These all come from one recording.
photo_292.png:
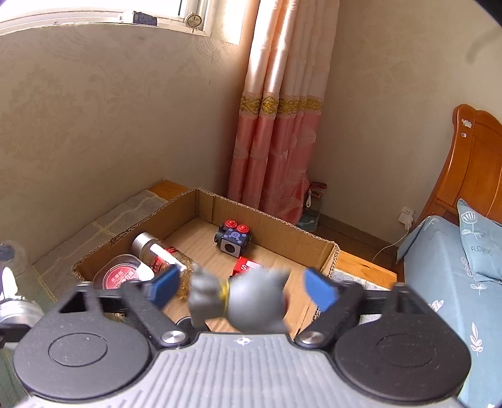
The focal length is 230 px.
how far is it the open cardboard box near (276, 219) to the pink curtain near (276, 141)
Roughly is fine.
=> 457 mm.
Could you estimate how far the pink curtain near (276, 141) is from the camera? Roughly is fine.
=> 731 mm.
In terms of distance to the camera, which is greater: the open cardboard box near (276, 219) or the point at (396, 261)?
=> The point at (396, 261).
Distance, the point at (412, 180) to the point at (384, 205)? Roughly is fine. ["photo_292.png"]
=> 235 mm.
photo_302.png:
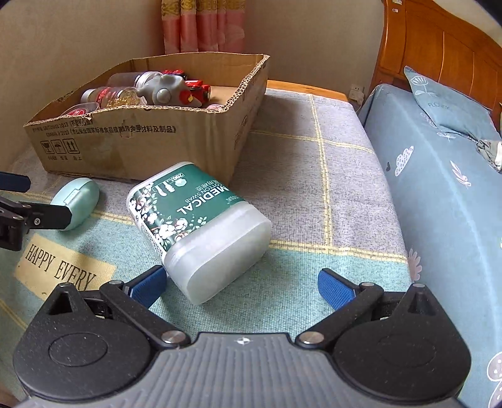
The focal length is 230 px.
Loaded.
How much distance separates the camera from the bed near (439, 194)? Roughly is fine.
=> 448 mm.
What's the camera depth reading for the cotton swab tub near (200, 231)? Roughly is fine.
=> 124 mm.
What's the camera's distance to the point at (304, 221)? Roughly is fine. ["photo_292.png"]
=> 1143 mm.
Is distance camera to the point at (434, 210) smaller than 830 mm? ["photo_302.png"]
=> Yes.
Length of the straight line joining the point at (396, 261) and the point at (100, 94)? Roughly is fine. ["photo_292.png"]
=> 1450 mm.
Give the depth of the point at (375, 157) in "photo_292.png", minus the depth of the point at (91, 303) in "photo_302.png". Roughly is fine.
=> 1029 mm.
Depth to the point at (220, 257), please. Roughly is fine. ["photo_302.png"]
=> 118 mm.
